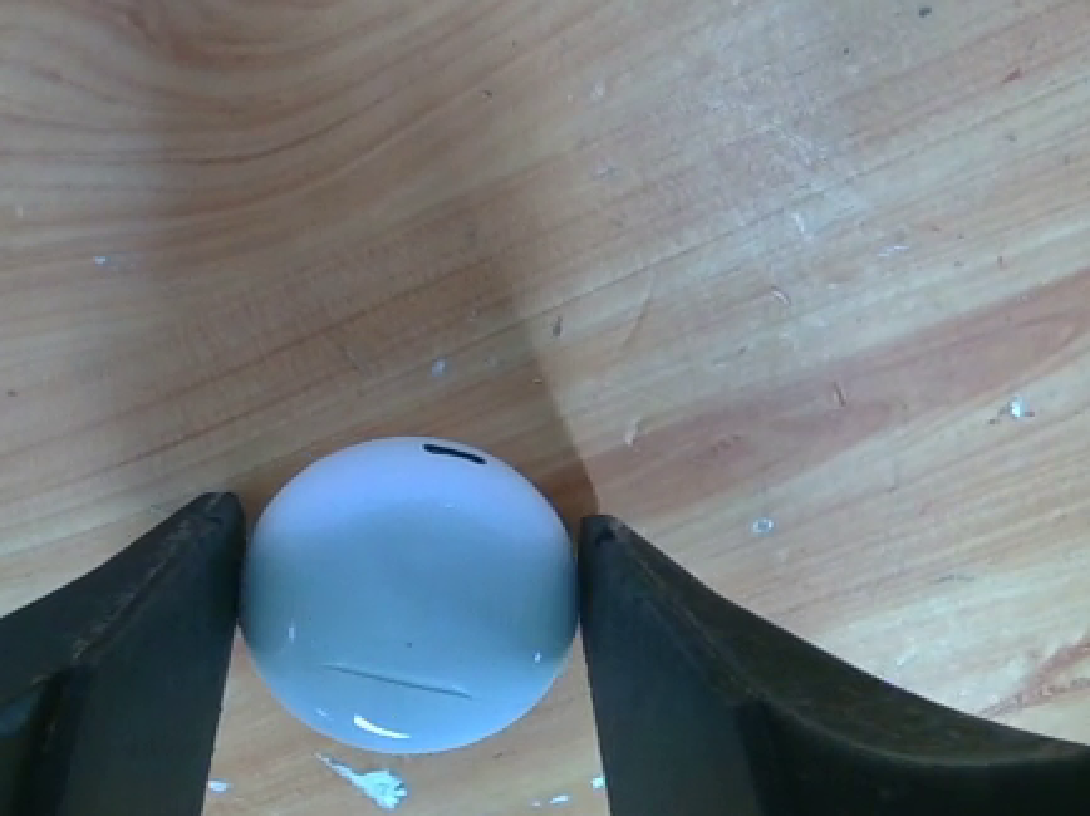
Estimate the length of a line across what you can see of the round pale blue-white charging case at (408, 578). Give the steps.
Physical size ≈ 4.5 cm
Endpoints: (408, 438), (408, 751)
Size in pixels = 751 - 438 = 313 px
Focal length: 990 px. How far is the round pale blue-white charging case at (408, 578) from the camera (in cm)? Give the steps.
Depth = focal length × physical size / size in pixels = 990 × 4.5 / 313 = 14.2 cm
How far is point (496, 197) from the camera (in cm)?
13.1
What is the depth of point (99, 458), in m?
0.148
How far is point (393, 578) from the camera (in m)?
0.131
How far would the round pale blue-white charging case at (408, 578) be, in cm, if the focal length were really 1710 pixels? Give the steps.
Depth = focal length × physical size / size in pixels = 1710 × 4.5 / 313 = 24.6 cm
